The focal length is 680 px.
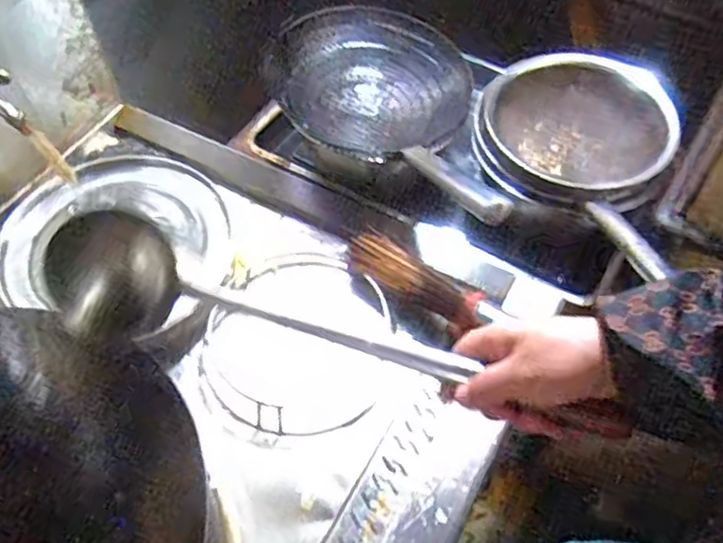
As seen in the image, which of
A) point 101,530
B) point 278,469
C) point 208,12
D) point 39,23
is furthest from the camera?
point 208,12

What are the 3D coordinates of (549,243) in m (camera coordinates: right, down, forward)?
(0.283, -0.042, 1.030)

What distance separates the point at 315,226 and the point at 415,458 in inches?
15.36

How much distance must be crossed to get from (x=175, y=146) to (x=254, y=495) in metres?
0.576

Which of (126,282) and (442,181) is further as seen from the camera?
(442,181)

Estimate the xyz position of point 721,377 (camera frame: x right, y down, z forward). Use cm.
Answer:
(21.5, 6.3, 40.8)

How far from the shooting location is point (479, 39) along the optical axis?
151.0 cm

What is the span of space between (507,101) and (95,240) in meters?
0.670

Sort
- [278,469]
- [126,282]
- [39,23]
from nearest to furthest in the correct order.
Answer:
[126,282] < [278,469] < [39,23]

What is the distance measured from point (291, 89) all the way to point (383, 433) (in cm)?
55.3

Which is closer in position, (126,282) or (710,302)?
(710,302)

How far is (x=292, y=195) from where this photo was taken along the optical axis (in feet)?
3.391

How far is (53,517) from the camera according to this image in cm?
71.2

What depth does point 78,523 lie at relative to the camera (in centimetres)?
71.5

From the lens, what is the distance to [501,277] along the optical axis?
94.6 centimetres

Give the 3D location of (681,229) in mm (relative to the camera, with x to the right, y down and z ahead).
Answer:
(397, -52, 849)

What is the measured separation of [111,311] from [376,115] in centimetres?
58.2

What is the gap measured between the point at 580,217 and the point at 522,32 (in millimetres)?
700

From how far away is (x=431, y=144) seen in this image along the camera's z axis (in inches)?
40.90

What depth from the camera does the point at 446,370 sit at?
51.7cm

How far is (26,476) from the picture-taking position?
71.7 cm

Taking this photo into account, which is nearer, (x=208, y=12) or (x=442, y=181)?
(x=442, y=181)

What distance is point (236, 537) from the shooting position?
758 mm
